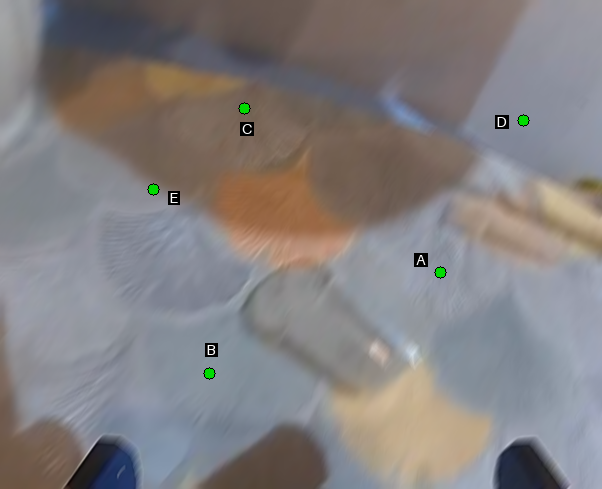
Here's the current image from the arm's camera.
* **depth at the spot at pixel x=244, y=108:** 226 mm
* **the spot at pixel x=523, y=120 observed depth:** 290 mm
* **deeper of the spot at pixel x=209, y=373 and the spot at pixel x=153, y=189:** The spot at pixel x=153, y=189
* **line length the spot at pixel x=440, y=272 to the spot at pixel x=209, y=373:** 95 mm
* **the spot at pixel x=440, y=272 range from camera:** 206 mm
